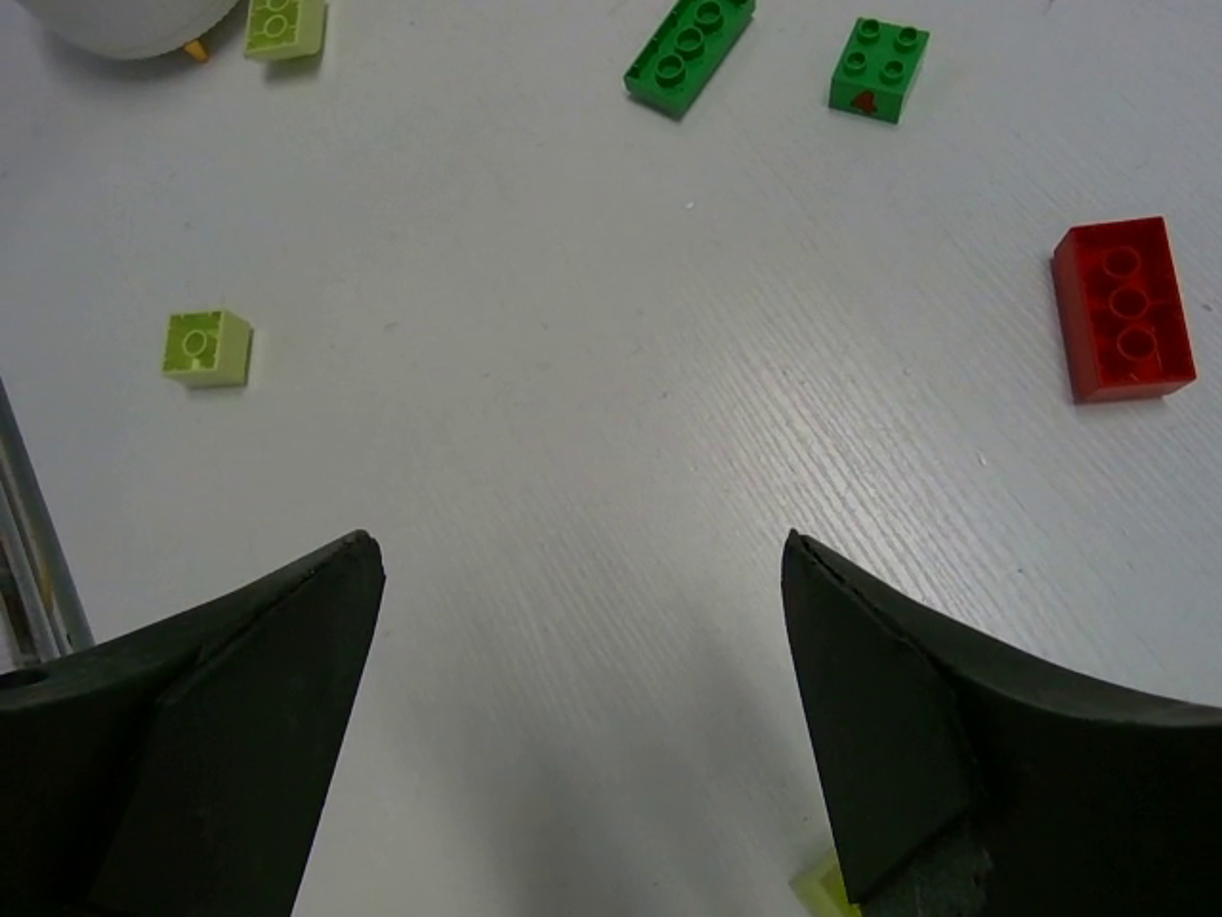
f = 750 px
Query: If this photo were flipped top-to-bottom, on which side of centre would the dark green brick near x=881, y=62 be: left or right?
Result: right
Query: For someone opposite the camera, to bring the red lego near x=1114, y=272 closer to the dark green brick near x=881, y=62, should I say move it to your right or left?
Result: right
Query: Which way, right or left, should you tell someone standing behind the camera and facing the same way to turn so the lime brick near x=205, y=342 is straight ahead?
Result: left
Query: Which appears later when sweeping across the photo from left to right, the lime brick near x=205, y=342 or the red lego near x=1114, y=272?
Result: the red lego
